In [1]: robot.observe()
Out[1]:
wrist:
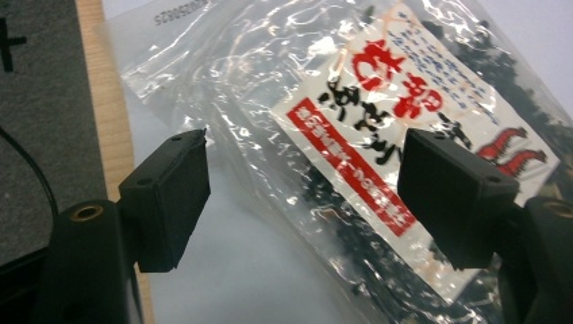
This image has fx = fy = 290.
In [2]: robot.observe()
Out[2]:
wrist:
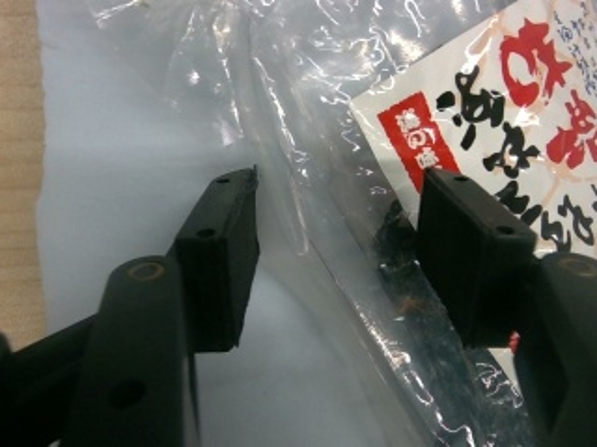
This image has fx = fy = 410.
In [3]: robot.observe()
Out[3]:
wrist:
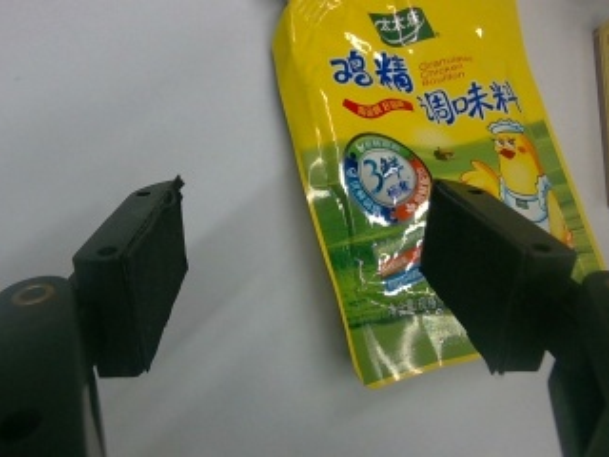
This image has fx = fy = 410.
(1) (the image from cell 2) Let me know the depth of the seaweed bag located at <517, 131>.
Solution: 11.0 cm.
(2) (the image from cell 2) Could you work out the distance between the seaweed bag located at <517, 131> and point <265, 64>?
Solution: 7.1 cm.
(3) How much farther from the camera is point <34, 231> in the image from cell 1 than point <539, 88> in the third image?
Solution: 51.1 cm.
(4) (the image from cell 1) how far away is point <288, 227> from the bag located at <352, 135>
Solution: 5.5 cm.
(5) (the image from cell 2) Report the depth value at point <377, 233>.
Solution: 10.6 cm.
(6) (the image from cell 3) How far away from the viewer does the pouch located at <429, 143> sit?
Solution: 19.2 cm.
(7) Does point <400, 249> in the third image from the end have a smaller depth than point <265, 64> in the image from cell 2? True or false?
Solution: False.
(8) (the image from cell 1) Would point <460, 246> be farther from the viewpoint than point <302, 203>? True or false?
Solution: False.
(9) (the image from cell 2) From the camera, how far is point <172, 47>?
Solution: 9.8 cm.
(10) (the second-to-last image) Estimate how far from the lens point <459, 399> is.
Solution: 10.7 cm.
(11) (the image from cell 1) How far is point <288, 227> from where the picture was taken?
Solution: 14.5 cm.
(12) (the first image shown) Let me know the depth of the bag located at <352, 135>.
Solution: 14.1 cm.
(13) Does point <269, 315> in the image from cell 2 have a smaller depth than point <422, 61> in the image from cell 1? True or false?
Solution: True.
